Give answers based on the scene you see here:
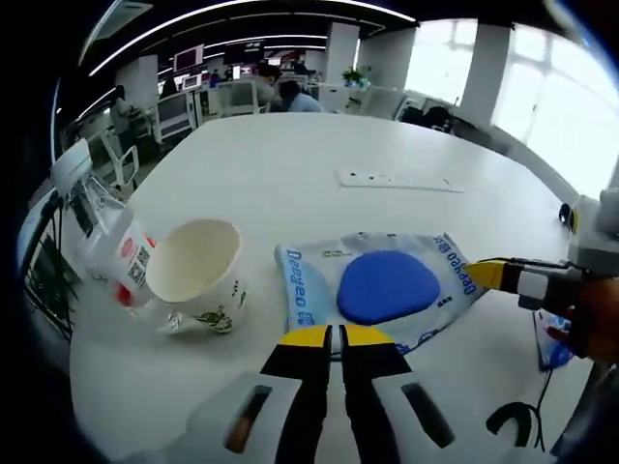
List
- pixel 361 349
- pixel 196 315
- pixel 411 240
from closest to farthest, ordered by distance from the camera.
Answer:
pixel 361 349, pixel 196 315, pixel 411 240

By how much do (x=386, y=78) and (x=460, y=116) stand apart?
2.53m

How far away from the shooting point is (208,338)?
0.478ft

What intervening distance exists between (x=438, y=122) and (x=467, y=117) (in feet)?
2.48

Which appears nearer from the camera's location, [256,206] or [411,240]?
[411,240]

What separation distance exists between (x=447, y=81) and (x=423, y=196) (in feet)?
11.87

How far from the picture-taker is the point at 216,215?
25.8 centimetres

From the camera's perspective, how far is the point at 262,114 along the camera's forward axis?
2.239 ft

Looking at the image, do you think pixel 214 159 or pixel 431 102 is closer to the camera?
pixel 214 159

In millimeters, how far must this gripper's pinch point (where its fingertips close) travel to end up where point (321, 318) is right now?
44

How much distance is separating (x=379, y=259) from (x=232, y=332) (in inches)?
6.37

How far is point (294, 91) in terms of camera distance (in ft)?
5.82

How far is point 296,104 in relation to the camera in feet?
5.95

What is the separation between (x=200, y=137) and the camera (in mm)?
498

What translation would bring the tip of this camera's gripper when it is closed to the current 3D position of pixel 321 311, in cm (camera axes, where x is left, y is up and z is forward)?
(0.3, -1.3, 4.5)

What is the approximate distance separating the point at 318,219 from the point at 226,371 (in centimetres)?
20.8

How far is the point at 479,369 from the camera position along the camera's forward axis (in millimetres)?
136

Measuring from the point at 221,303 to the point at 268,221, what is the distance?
15.5 cm

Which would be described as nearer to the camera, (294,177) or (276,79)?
(294,177)

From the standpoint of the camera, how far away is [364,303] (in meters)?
0.18

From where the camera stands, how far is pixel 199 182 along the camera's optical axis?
1.034 ft

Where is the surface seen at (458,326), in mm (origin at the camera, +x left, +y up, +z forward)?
(-142, -95, 174)

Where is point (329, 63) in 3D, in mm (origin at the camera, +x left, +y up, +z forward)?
(-30, 4305, 3670)

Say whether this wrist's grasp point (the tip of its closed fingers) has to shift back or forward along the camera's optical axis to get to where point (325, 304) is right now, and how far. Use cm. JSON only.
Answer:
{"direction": "forward", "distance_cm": 5.0}

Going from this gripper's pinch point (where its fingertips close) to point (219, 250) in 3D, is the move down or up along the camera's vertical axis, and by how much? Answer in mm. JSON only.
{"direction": "up", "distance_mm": 41}

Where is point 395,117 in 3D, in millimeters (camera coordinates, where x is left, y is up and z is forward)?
(-607, 1098, 1555)

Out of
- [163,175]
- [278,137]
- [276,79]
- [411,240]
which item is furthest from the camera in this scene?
[276,79]
